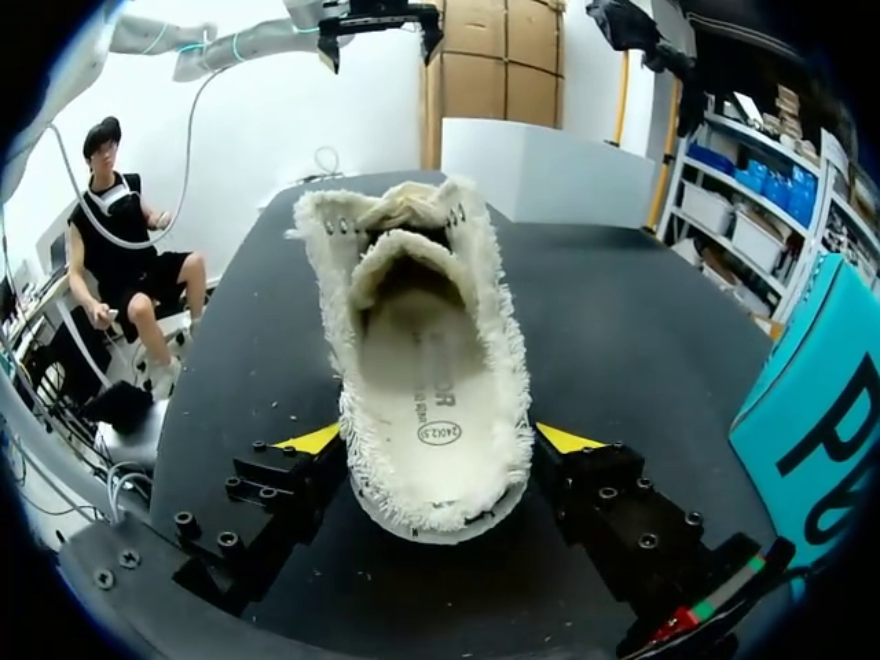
Say the depth of the insole at pixel 429,392. (Unit: mm)
122 mm
How far should the jaws open to grab the shoe at pixel 422,333? (Unit: mm)
67 mm
I need the actual distance from the shoe at pixel 422,333 to the insole at pixel 429,392, not the on-screen one. (Unit: mm)
31 mm
What distance is the shoe at pixel 422,333 from the camera at? (Unit: mm)
140 mm
